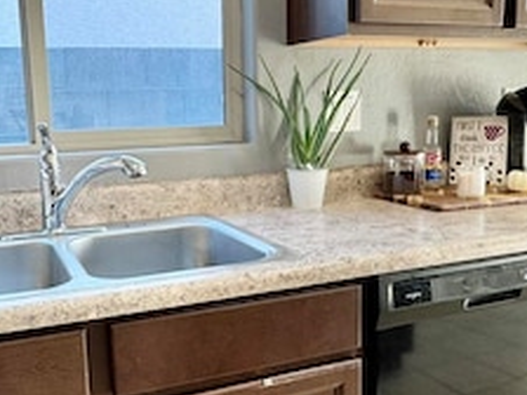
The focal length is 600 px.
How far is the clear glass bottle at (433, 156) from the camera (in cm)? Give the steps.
Edge pixels: (433, 114), (435, 189)
Actual size ≈ 22.1 cm
Size in the image = √((435 − 433)² + (189 − 114)²) = 75 px
Distance from the camera = focal length × actual size / size in the image = 600 × 22.1 / 75 = 176.8 cm
